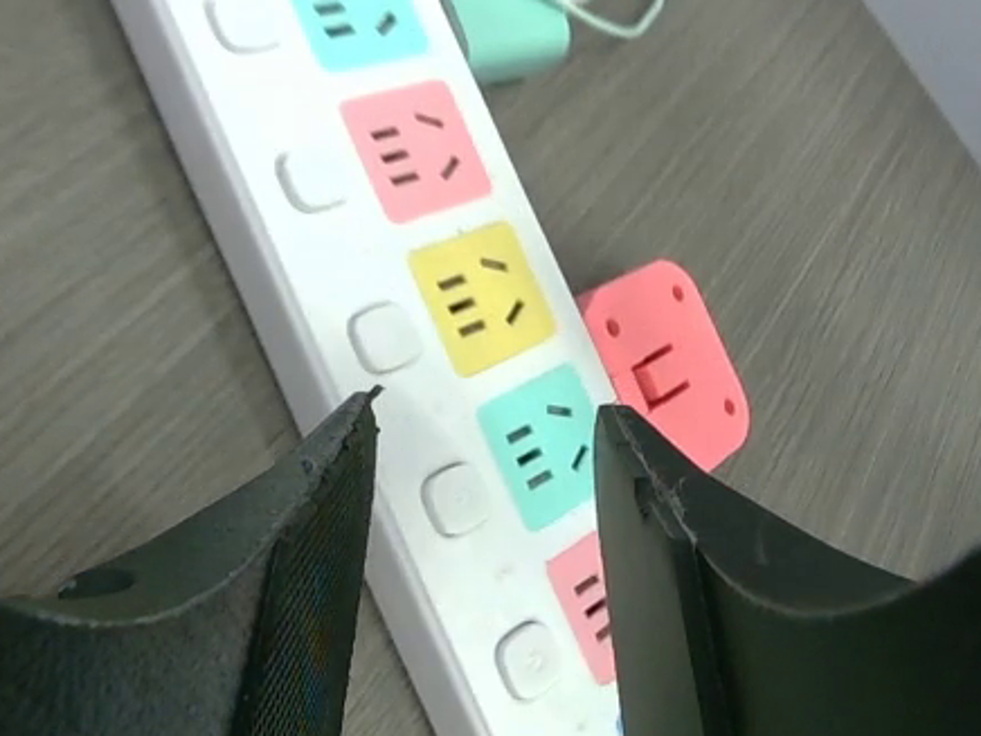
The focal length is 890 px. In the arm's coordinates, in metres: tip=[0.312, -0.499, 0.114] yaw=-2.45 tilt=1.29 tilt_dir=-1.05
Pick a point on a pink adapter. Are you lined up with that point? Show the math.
Pink adapter: at (651, 327)
Spot straight below the gripper: (312, 496)
Error right in the picture: about 0.094 m
Error up in the picture: about 0.054 m
Picture right, in the arm's axes = (cos(yaw), sin(yaw)) = (cos(-2.45), sin(-2.45)) = (-0.770, -0.638)
Picture up, in the arm's axes = (-sin(yaw), cos(yaw)) = (0.638, -0.770)
Move = error right * picture right + error up * picture up = 0.094 * (-0.770, -0.638) + 0.054 * (0.638, -0.770) = (-0.038, -0.102) m
Goal = tip + move = (0.312, -0.499) + (-0.038, -0.102) = (0.274, -0.601) m
Length of the move = sqrt((-0.038)^2 + (-0.102)^2) = 0.109 m
Lined up (within 0.02 m)? 0.109 >= 0.02, so no
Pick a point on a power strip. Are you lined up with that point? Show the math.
Power strip: at (316, 93)
Spot straight below the gripper: (312, 496)
Error right in the picture: about -0.019 m
Error up in the picture: about 0.092 m
Picture right, in the arm's axes = (cos(yaw), sin(yaw)) = (cos(-2.45), sin(-2.45)) = (-0.770, -0.638)
Picture up, in the arm's axes = (-sin(yaw), cos(yaw)) = (0.638, -0.770)
Move = error right * picture right + error up * picture up = -0.019 * (-0.770, -0.638) + 0.092 * (0.638, -0.770) = (0.073, -0.059) m
Goal = tip + move = (0.312, -0.499) + (0.073, -0.059) = (0.385, -0.558) m
Length of the move = sqrt(0.073^2 + (-0.059)^2) = 0.094 m
Lined up (within 0.02 m)? 0.094 >= 0.02, so no
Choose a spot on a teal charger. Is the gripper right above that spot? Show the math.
Teal charger: at (511, 34)
Spot straight below the gripper: (312, 496)
Error right in the picture: about 0.038 m
Error up in the picture: about 0.132 m
Picture right, in the arm's axes = (cos(yaw), sin(yaw)) = (cos(-2.45), sin(-2.45)) = (-0.770, -0.638)
Picture up, in the arm's axes = (-sin(yaw), cos(yaw)) = (0.638, -0.770)
Move = error right * picture right + error up * picture up = 0.038 * (-0.770, -0.638) + 0.132 * (0.638, -0.770) = (0.055, -0.126) m
Goal = tip + move = (0.312, -0.499) + (0.055, -0.126) = (0.367, -0.625) m
Length of the move = sqrt(0.055^2 + (-0.126)^2) = 0.137 m
Lined up (within 0.02 m)? 0.137 >= 0.02, so no
